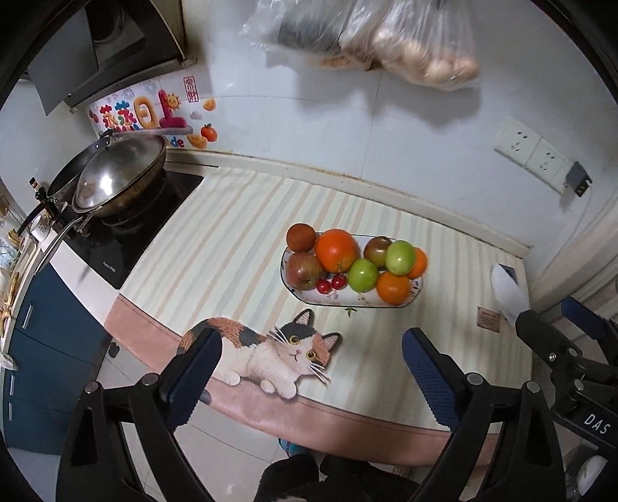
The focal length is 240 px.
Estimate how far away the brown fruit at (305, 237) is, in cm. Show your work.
Actual size ≈ 5.3 cm
Endpoints: (286, 237), (316, 237)
Size in pixels = 316 - 286 = 30 px
Depth = focal length · actual size / size in pixels = 240 · 5.3 / 30 = 42.4 cm
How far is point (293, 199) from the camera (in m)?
0.57
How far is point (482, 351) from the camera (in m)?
0.37
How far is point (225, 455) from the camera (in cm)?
79.7
